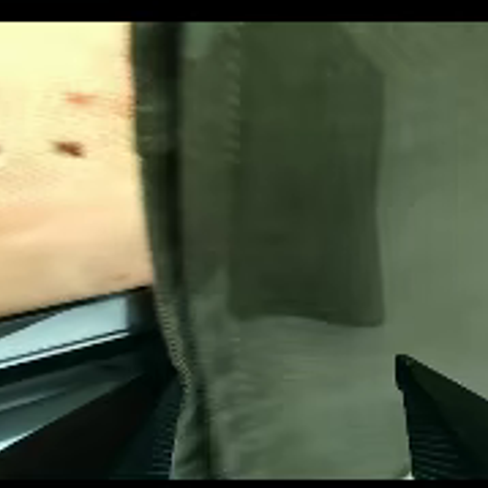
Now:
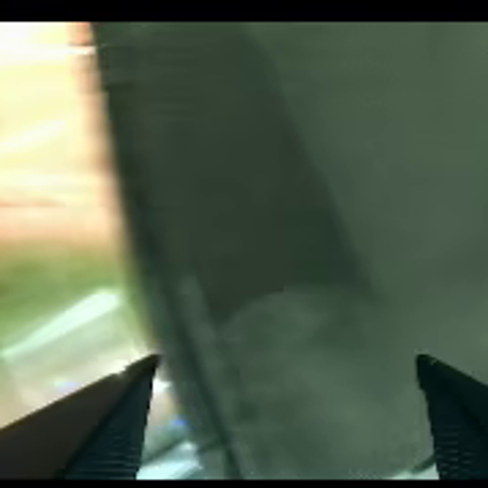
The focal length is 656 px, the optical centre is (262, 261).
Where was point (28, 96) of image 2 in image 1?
out of view
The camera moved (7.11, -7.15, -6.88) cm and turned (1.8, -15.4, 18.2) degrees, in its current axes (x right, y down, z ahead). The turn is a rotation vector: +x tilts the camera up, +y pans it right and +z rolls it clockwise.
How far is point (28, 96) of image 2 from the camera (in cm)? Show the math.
Same point in image 1: out of view, so can't triangulate
Depth by eye: about 16.7 cm
